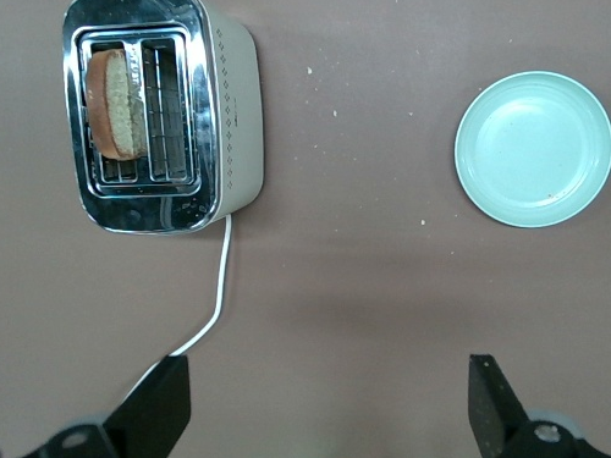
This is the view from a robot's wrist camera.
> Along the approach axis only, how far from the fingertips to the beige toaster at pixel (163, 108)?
Around 32.8 cm to go.
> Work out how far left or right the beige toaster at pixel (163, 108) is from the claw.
Around 19.2 cm to the left.
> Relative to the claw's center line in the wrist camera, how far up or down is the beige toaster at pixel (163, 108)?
11.3 cm up relative to the gripper axis.
